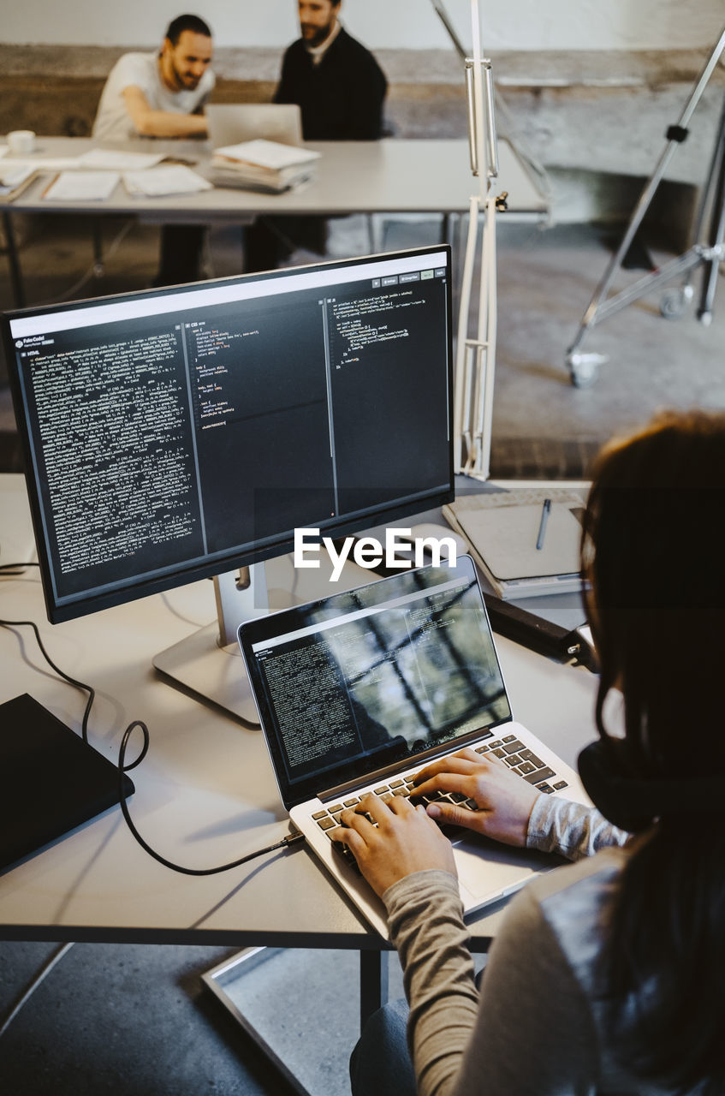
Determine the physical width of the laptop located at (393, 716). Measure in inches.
11.0 inches.
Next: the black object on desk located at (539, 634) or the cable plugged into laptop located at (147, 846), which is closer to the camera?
The cable plugged into laptop.
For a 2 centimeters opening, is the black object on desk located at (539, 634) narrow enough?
No.
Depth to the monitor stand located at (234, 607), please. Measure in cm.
179.3 centimeters.
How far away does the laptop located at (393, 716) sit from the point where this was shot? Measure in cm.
162.2 centimeters.
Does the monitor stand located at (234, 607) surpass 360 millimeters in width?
No.
